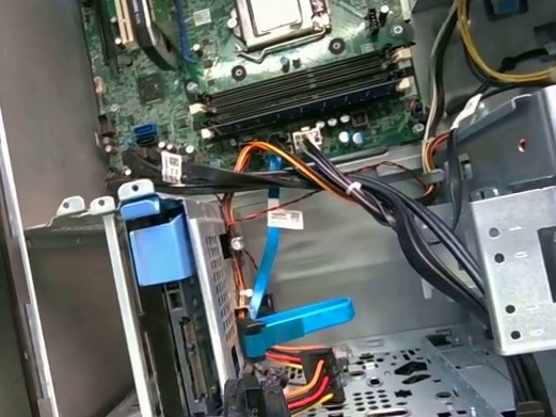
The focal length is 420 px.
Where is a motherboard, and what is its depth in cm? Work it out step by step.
Location: (210, 61)
Opposite edges: (93, 73), (410, 50)
Apparent size = √((410 − 93)² + (73 − 50)²) = 318 px
Actual size ≈ 24.4 cm
Distance from the camera = focal length × actual size ÷ apparent size = 420 × 24.4 ÷ 318 = 32.2 cm
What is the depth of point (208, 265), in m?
0.211
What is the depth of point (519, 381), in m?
0.176
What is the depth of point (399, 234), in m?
0.226
